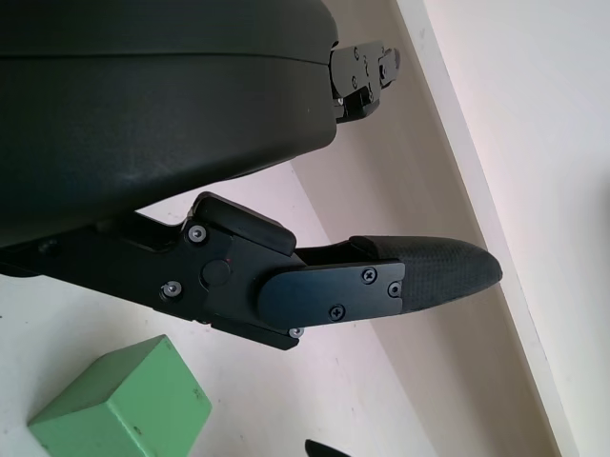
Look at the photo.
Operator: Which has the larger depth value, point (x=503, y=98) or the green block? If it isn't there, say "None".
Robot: point (x=503, y=98)
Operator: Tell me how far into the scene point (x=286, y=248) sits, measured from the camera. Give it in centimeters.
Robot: roughly 8 centimetres
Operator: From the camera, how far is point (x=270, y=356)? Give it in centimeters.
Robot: roughly 30 centimetres
